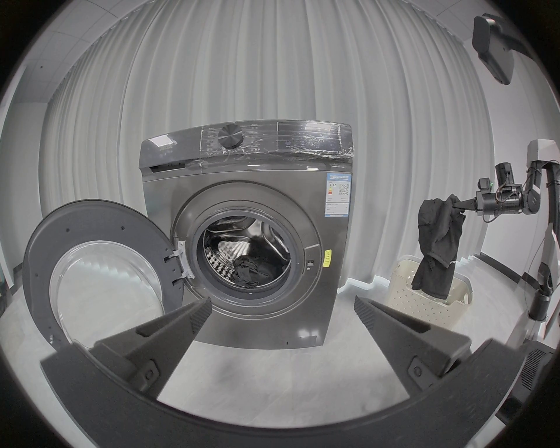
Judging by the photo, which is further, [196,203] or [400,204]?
[400,204]

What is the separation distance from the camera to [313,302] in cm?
46.1

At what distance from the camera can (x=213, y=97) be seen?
2.108 ft

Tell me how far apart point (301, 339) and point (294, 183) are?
1.972 feet

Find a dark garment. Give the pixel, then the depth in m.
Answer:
(254, 272), 0.549 m

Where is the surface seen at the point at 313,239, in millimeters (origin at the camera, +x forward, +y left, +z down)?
(404, -91, 45)

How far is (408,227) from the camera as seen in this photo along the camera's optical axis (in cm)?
81.5

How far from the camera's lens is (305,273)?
1.424 feet

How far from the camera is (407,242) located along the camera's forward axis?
0.85 m

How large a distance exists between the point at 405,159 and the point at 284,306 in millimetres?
1040

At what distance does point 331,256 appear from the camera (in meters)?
0.41

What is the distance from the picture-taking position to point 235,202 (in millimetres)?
376

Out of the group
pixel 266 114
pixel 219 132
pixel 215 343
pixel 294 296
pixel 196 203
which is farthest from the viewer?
pixel 266 114

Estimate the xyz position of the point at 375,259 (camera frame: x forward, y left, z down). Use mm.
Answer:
(878, -626, 237)

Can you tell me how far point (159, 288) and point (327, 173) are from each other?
538 millimetres

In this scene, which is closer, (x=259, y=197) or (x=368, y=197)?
(x=259, y=197)

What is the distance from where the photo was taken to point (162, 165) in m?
0.33

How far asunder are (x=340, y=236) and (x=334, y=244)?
0.091ft
